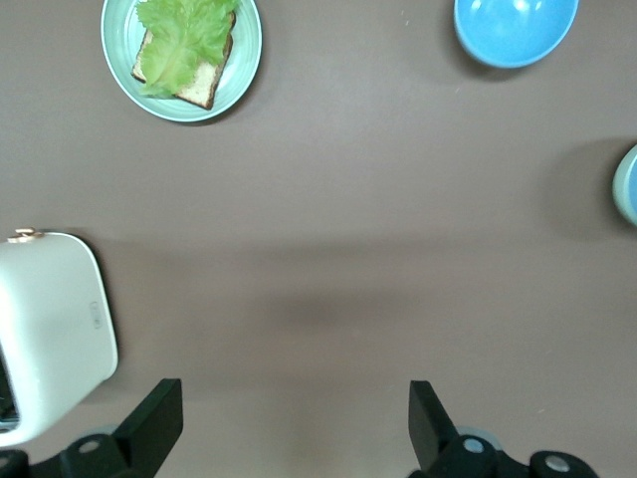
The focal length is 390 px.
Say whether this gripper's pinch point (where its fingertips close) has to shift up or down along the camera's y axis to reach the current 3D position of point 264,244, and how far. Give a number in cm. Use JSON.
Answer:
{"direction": "up", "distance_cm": 6.1}

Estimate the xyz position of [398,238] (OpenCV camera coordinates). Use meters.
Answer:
(0.107, -0.007, 0.535)

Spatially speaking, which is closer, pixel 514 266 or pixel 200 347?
pixel 514 266

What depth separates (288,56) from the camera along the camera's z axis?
49.0 centimetres

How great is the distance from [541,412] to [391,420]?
230 mm

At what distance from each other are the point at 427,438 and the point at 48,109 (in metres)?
0.612

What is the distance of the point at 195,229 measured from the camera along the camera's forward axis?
21.42 inches

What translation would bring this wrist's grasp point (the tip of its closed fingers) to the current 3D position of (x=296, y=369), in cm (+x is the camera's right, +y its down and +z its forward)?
(-2.8, 13.0, 42.2)

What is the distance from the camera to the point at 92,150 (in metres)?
0.525

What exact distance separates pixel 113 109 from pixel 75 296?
0.252 m

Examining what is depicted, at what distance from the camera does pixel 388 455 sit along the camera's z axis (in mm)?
614

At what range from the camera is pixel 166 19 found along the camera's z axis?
45.4cm

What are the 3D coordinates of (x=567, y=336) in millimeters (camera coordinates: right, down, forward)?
(358, 135, 557)

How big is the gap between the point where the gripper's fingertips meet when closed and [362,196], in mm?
388

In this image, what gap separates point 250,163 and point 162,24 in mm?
190

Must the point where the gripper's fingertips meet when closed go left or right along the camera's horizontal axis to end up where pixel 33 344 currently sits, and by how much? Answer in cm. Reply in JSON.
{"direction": "left", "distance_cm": 30.8}

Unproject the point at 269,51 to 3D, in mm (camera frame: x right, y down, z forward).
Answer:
(-67, -245, 490)

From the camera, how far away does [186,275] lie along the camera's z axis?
0.559 meters

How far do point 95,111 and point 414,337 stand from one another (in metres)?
0.544

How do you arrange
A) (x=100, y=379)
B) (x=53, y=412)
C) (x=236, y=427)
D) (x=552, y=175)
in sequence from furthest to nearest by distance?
(x=236, y=427)
(x=100, y=379)
(x=552, y=175)
(x=53, y=412)

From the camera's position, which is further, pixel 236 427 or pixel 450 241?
pixel 236 427

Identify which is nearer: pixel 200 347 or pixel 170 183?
pixel 170 183

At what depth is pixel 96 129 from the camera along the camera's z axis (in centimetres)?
51.9

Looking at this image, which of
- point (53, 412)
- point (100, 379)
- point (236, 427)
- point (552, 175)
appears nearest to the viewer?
point (53, 412)

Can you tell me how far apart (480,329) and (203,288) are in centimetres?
40.7

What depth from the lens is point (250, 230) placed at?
0.541 m

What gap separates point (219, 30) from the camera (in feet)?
1.509
